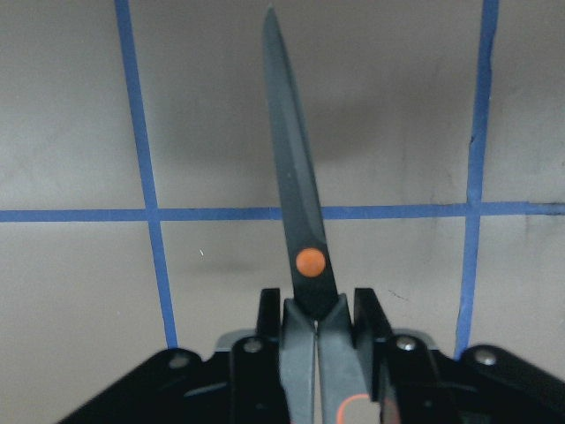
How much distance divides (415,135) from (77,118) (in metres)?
0.24

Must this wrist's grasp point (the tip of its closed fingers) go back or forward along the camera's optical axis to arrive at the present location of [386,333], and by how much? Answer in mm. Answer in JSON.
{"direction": "back", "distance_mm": 40}

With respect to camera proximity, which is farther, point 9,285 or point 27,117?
point 9,285

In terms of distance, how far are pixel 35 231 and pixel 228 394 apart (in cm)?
30.7

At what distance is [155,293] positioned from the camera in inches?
13.09

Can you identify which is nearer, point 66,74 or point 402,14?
point 402,14

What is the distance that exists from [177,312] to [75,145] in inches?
5.90

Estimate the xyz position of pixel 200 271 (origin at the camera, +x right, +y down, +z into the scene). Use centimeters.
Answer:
(-7.0, 4.7, 32.4)

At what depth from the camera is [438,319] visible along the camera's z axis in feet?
1.05

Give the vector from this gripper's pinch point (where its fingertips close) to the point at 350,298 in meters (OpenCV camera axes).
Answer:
(0.036, 0.029, 0.162)

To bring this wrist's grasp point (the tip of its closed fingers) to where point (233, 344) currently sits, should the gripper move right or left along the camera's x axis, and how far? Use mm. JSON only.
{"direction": "left", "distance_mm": 26}

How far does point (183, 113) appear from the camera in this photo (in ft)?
0.95

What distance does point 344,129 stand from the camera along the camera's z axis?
0.930ft

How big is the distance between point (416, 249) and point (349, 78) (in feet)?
0.43

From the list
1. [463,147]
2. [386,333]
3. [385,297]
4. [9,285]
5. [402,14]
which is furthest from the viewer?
[9,285]

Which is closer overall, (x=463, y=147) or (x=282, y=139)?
(x=282, y=139)

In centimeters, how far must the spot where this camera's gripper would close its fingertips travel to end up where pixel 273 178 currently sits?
15.3

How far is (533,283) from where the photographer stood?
0.31 metres

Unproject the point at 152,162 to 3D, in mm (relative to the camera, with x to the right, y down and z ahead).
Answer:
(-100, -35, 301)

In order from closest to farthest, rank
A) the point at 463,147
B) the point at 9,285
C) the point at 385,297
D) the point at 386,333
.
the point at 386,333
the point at 463,147
the point at 385,297
the point at 9,285

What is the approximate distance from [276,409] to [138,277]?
27.8 cm

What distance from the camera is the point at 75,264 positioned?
1.083ft

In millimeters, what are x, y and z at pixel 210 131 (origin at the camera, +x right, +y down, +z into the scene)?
(-56, -56, 291)

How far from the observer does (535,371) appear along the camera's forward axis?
0.10 m

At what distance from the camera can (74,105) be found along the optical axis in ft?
0.96

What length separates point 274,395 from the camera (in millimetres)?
83

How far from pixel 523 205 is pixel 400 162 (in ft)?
0.30
